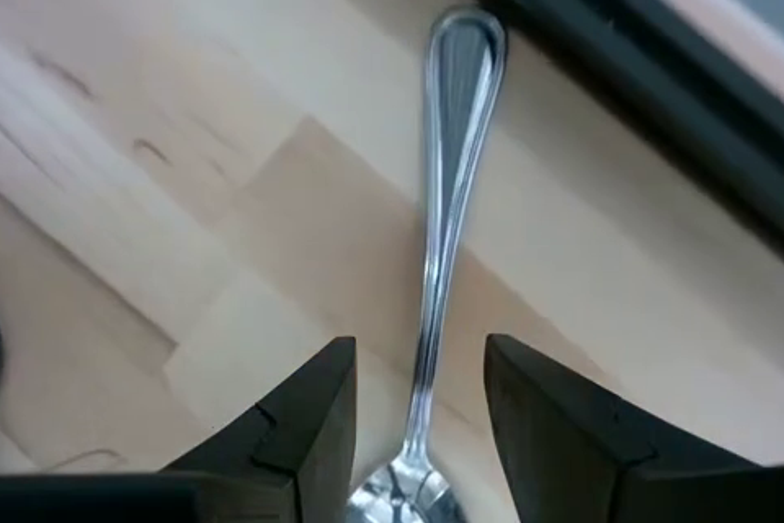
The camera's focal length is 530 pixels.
<question>Please say distance from gripper finger tip until the steel spoon at (436, 229).
(A) 2 cm
(B) 5 cm
(C) 8 cm
(D) 3 cm</question>
<answer>(B)</answer>
